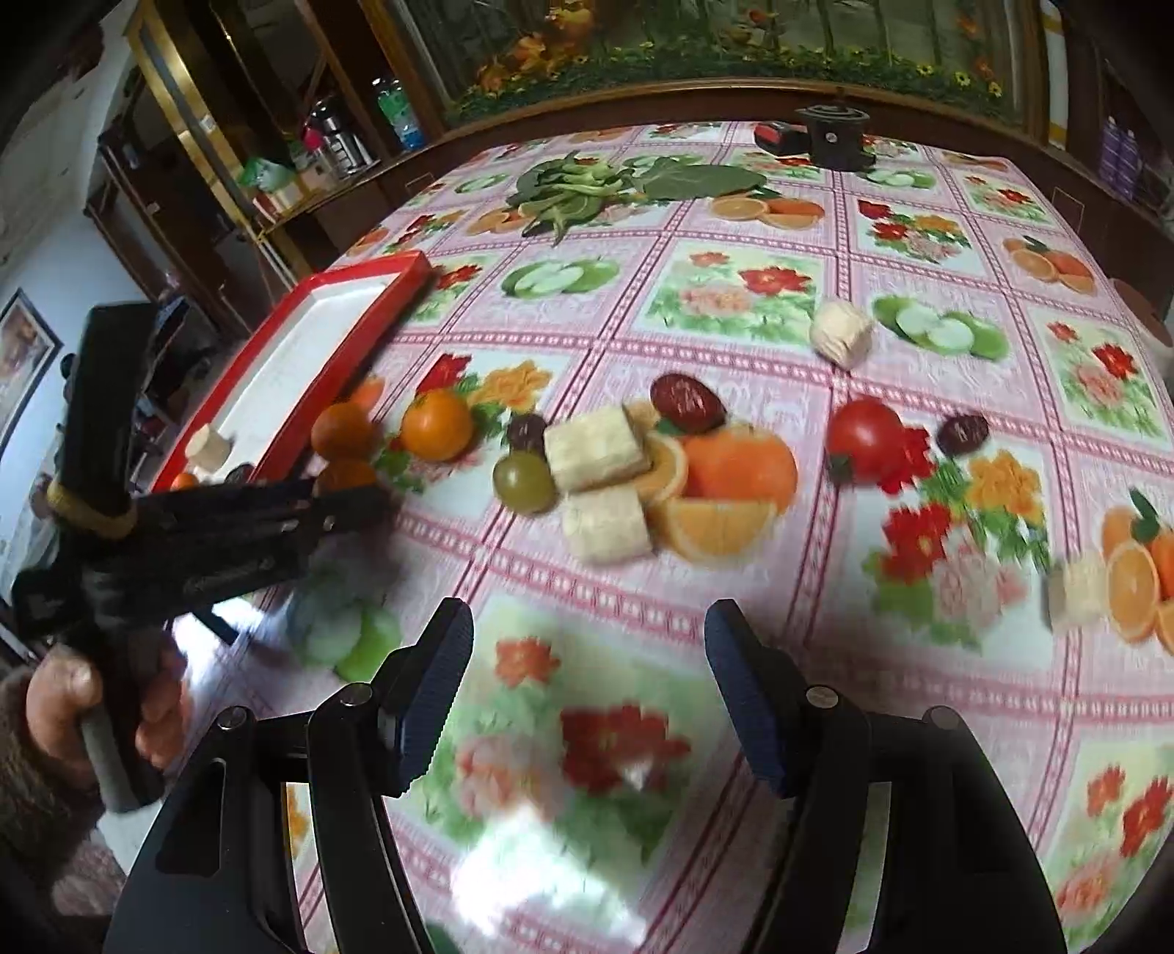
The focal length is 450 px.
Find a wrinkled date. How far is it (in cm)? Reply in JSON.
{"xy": [682, 398], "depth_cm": 17.4}
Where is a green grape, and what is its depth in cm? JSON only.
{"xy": [523, 485], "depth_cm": 17.2}
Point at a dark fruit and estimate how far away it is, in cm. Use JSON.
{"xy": [523, 432], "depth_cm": 18.3}
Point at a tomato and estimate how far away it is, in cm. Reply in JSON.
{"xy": [866, 432], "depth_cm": 13.3}
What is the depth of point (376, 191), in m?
1.16
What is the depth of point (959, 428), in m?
0.13
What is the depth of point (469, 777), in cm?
13.2
